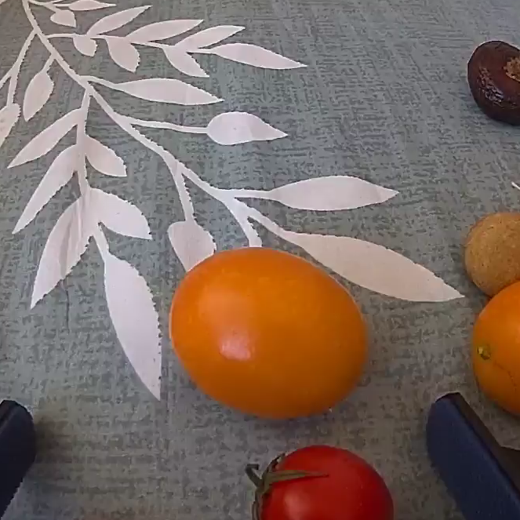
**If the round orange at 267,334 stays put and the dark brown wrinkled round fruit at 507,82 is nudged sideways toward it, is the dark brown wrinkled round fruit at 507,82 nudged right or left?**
left

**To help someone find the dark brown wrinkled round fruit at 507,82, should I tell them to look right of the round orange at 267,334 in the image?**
yes

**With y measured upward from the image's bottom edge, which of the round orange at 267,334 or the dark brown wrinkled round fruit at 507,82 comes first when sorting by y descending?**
the dark brown wrinkled round fruit

